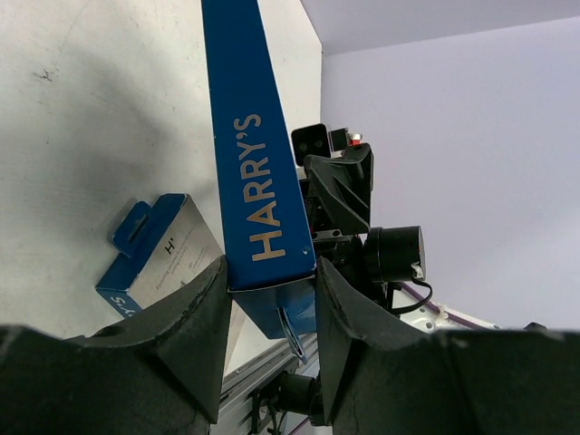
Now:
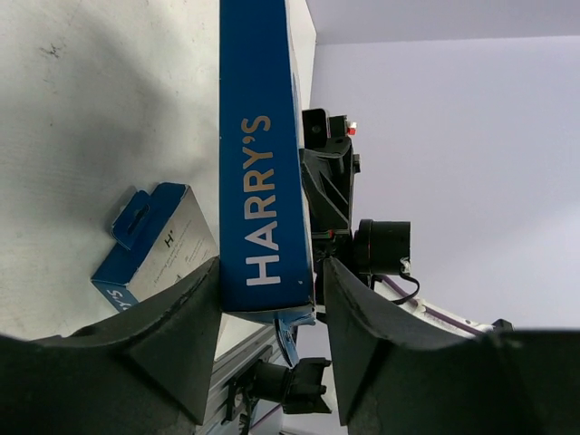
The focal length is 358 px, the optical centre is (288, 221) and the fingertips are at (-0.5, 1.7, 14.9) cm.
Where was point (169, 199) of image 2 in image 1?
[169, 208]
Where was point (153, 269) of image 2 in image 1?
[154, 275]
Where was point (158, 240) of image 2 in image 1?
[158, 247]
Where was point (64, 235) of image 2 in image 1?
[66, 245]
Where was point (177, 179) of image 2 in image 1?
[177, 190]
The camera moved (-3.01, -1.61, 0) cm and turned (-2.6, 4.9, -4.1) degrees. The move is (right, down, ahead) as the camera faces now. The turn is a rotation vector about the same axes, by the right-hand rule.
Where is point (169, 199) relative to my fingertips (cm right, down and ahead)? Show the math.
In image 1: (169, 208)
Lens distortion: small
With the camera's turn undone = (169, 208) rotated by (2.6, -4.9, 4.1) degrees = (135, 181)
Parallax in x = 135 − 169 = -34 px
Pixels from centre = 135 − 288 = -153 px
Depth = (focal length × move right − pixels from centre × move ahead) ÷ parallax = (358 × (-3.01) − (-153) × 0) ÷ (-34) = (-1077.58 − 0) ÷ (-34) = -1077.58 ÷ (-34) = 31.7 cm
Right of the camera = (x − centre x) × depth ÷ focal length = (169 − 288) × 31.7 ÷ 358 = -10.5 cm
Down from the camera = (y − centre y) × depth ÷ focal length = (199 − 221) × 31.7 ÷ 358 = -1.9 cm
Offset = (right, down, depth) − fingertips = (-10.5, -1.9, 31.7) − (-0.5, 1.7, 14.9) = (-10.0, -3.6, 16.8) cm
Would closing now pinch that exact spot? no
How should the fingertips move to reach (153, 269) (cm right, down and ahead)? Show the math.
In image 1: (154, 275)
Lens distortion: small
With the camera's turn undone = (154, 275) rotated by (2.6, -4.9, 4.1) degrees = (116, 249)
Parallax in x = 116 − 153 = -37 px
Pixels from centre = 116 − 288 = -172 px
Depth = (focal length × move right − pixels from centre × move ahead) ÷ parallax = (358 × (-3.01) − (-172) × 0) ÷ (-37) = (-1077.58 − 0) ÷ (-37) = -1077.58 ÷ (-37) = 29.1 cm
Right of the camera = (x − centre x) × depth ÷ focal length = (153 − 288) × 29.1 ÷ 358 = -11.0 cm
Down from the camera = (y − centre y) × depth ÷ focal length = (269 − 221) × 29.1 ÷ 358 = 3.9 cm
Offset = (right, down, depth) − fingertips = (-11.0, 3.9, 29.1) − (-0.5, 1.7, 14.9) = (-10.5, 2.2, 14.2) cm
Would closing now pinch that exact spot? no
